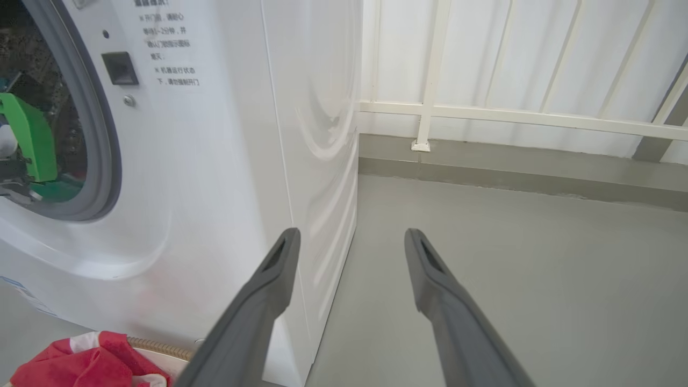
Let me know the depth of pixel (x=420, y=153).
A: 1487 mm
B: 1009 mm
B
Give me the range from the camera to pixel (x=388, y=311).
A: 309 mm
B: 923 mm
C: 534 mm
C
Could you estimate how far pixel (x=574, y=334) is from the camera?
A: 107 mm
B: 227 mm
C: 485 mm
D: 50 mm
C
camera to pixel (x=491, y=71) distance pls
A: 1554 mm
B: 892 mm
B
